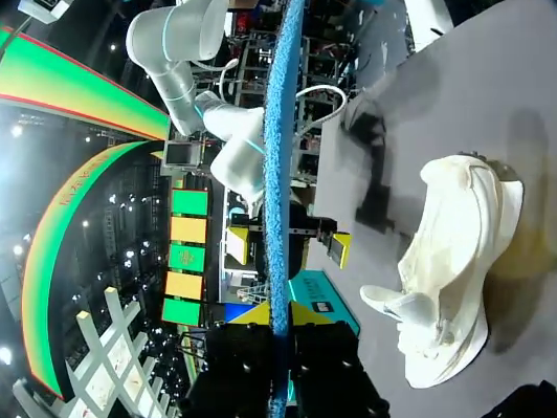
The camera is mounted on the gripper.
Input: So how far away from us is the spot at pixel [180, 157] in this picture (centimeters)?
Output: about 222.4 cm
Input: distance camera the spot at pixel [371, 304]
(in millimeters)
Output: about 166 mm
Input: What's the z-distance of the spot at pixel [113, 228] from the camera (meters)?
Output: about 4.623 m
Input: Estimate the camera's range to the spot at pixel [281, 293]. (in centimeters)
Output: about 7.7 cm
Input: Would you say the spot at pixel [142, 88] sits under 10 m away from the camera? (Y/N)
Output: Y
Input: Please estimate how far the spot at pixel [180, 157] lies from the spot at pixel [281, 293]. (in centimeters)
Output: about 247.5 cm
